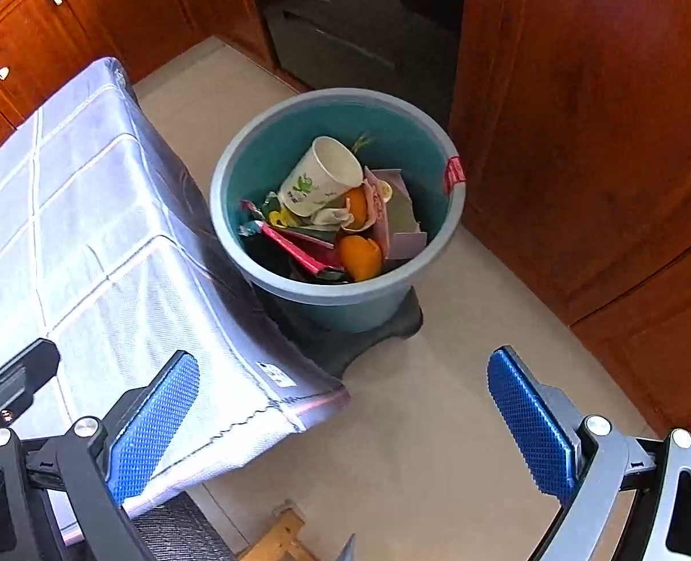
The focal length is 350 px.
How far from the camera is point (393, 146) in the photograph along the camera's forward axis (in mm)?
362

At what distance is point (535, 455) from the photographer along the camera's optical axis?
72mm

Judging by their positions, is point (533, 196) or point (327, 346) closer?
point (533, 196)

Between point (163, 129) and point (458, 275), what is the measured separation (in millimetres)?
967

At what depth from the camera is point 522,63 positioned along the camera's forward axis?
0.289 meters

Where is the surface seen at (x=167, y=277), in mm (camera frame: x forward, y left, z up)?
(216, 119, 1)

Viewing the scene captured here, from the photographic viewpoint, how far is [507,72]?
0.314 meters

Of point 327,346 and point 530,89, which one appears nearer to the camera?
point 530,89

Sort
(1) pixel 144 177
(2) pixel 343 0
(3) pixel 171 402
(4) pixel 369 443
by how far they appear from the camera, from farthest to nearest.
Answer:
(4) pixel 369 443, (2) pixel 343 0, (1) pixel 144 177, (3) pixel 171 402

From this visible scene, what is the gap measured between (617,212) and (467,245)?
392mm

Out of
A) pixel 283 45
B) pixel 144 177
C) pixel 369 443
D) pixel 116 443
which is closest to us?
pixel 116 443

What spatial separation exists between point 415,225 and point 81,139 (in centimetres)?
40.1

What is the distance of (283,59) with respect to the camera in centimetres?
78.0

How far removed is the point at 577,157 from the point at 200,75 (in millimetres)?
1207

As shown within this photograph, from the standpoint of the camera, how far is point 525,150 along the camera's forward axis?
1.251ft

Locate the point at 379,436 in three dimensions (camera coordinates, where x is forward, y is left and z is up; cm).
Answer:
(59.5, -6.0, -28.4)

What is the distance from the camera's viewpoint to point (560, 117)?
0.300m

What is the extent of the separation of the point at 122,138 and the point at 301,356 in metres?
0.324

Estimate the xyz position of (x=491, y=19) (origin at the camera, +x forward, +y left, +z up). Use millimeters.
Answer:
(272, -156, 272)

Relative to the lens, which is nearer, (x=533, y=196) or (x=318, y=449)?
(x=533, y=196)

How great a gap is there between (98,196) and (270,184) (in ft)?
0.634

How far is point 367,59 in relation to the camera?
0.507 m

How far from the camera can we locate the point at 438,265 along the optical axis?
2.276 feet
